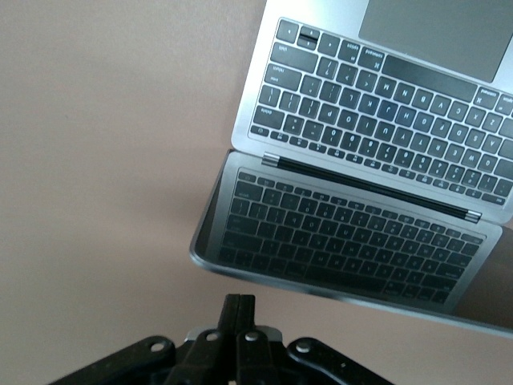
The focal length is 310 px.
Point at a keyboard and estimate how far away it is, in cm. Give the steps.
Location: (342, 99)
Opposite edges: (374, 168), (409, 62)
Size in pixels = √((409 - 374)² + (168 - 62)²) = 112 px
Real size ≈ 10.0 cm
Depth = focal length · real size / size in pixels = 310 · 10.0 / 112 = 27.7 cm
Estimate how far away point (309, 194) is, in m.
0.272
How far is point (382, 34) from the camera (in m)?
0.269
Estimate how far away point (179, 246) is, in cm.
31.6
